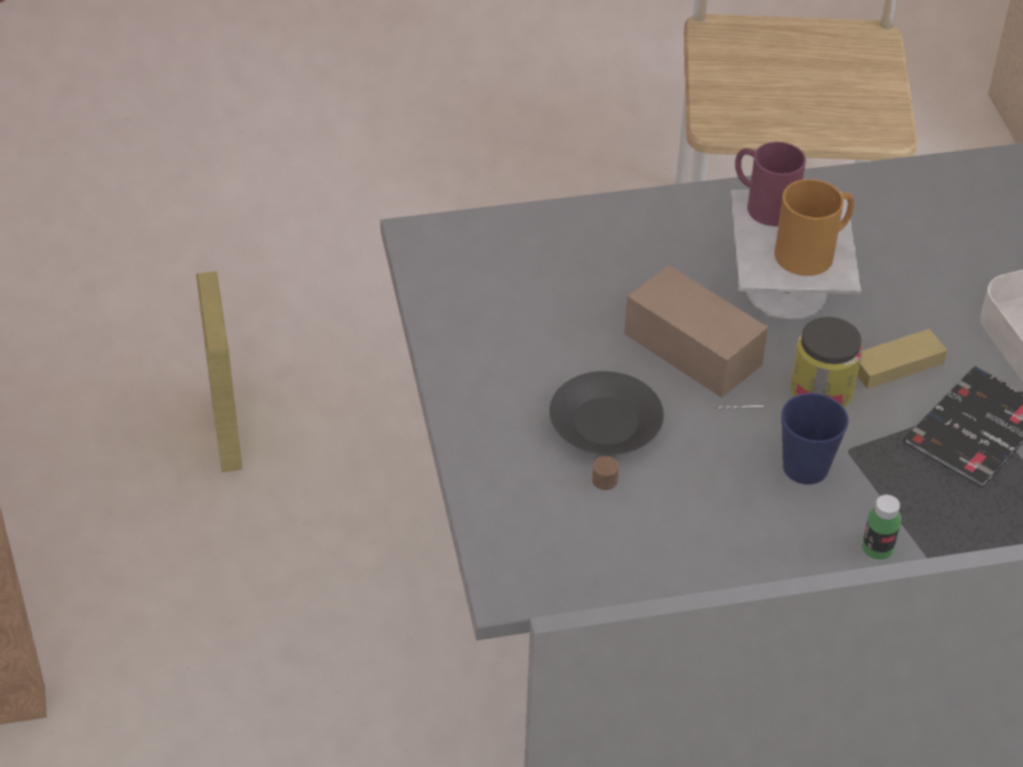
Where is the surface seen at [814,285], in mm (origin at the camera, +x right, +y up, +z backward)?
(429, 139, -2885)

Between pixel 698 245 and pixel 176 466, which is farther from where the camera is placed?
pixel 176 466

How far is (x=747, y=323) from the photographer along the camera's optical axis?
9.432 feet

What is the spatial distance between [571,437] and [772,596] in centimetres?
76.4

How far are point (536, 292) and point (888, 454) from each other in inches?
22.67

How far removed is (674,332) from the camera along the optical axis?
9.431ft

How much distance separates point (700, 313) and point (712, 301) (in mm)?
31

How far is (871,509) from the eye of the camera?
2.656 m

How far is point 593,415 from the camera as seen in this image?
9.337 ft

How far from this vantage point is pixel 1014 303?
3022mm

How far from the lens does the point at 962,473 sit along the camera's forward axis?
2.786 m

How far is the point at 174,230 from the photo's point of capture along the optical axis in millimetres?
4353

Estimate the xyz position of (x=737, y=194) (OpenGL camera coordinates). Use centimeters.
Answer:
(33.5, 28.0, -301.8)

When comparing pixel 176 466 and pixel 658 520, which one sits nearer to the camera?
pixel 658 520

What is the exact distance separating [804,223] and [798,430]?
0.291 m

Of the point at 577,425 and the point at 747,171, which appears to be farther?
the point at 747,171

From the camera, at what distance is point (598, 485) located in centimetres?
275.4

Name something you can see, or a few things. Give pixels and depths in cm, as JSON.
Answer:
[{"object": "jar", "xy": [827, 360], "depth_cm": 278.7}, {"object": "book", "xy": [972, 426], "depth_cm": 283.7}]
